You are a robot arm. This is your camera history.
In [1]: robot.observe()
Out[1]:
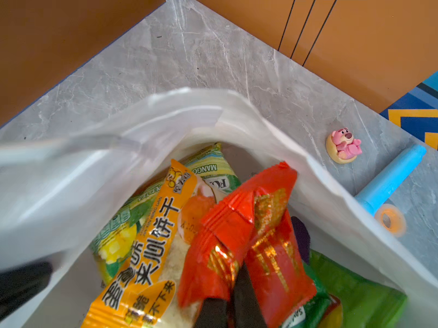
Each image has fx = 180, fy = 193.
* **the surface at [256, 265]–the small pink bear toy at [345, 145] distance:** 0.317 m.
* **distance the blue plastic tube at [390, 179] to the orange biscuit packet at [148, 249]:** 0.392 m.
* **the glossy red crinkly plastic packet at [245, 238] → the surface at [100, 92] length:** 0.448 m.
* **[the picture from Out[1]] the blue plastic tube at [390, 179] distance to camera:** 0.304 m.
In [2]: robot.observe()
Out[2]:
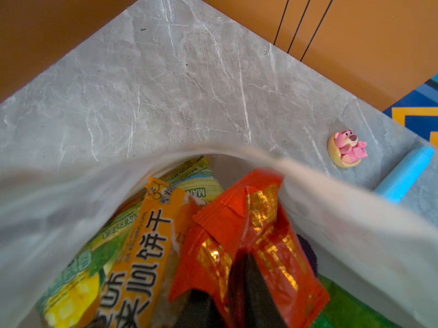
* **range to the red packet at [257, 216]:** 0.095 m.
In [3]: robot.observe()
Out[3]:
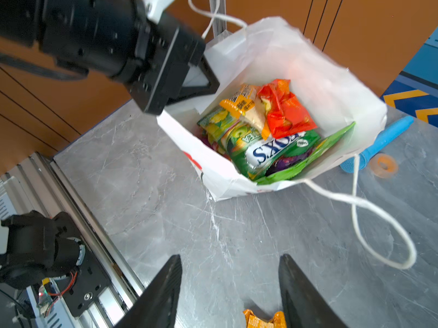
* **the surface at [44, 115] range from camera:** 0.499 m.
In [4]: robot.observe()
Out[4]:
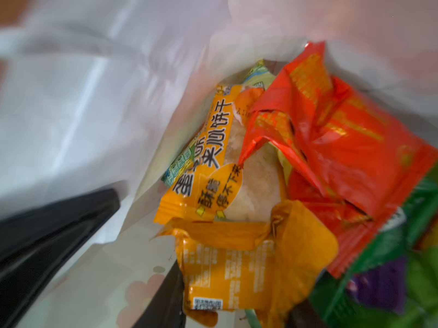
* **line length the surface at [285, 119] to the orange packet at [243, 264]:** 0.061 m.
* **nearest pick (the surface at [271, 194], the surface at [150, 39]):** The surface at [150, 39].
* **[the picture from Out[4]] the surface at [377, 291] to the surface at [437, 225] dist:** 0.042 m.
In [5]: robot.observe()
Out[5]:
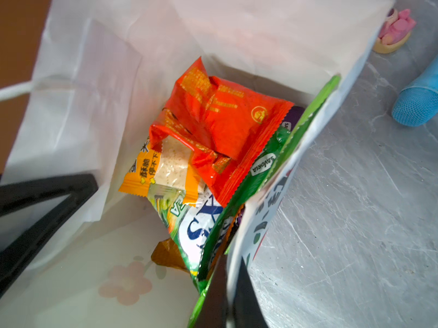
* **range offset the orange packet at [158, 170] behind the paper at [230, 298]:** 0.075 m.
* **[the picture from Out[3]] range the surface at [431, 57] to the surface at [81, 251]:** 0.846 m.
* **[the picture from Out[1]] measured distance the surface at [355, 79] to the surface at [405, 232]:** 0.296 m.
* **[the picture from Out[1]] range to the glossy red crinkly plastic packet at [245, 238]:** 0.080 m.
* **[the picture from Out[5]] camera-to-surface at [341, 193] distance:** 0.272 m.
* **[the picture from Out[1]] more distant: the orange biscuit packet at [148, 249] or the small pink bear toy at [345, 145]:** The small pink bear toy.
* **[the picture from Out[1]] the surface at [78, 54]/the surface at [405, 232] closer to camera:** The surface at [405, 232].
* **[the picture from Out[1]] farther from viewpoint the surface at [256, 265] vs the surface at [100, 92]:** The surface at [100, 92].
